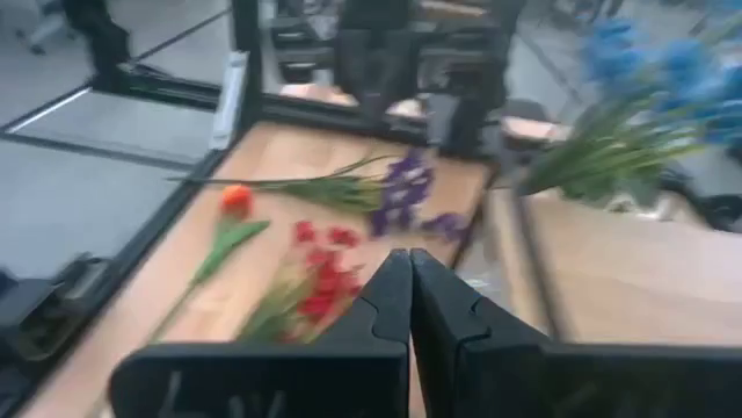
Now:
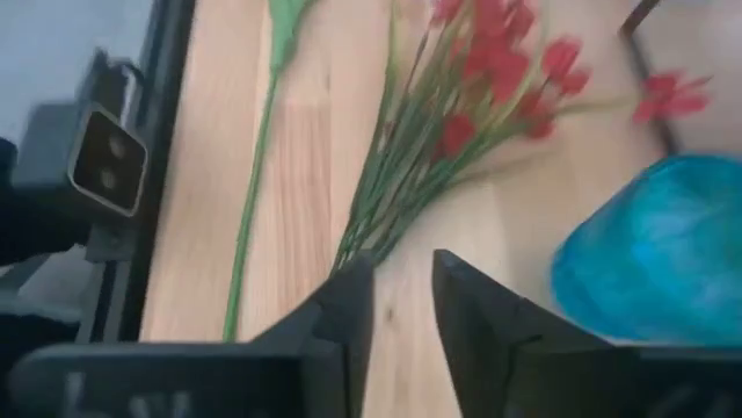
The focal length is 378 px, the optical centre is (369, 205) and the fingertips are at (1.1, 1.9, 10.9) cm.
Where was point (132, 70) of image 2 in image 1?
[108, 261]
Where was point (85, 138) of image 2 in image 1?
[43, 302]
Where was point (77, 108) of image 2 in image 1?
[52, 282]
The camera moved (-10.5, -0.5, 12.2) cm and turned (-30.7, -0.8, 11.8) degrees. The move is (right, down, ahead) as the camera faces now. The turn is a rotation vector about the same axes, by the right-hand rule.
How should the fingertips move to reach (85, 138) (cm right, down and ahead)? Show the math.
In image 1: (43, 302)
Lens distortion: small, but the parallax is too slight for a reliable depth
Depth by eye: about 16.1 cm
Right of the camera: about -12.3 cm
Down from the camera: about -2.9 cm
From the fingertips = (right, down, depth) - fingertips = (-12.3, -2.9, 16.1) - (1.1, 1.9, 10.9) = (-13.4, -4.8, 5.2) cm
Between the fingers? no
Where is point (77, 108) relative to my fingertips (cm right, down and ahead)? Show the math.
In image 1: (52, 282)
Lens distortion: small, but the parallax is too slight for a reliable depth
Depth by eye: about 16.2 cm
Right of the camera: about -12.7 cm
Down from the camera: about -4.2 cm
From the fingertips = (right, down, depth) - fingertips = (-12.7, -4.2, 16.2) - (1.1, 1.9, 10.9) = (-13.8, -6.1, 5.3) cm
Between the fingers? no
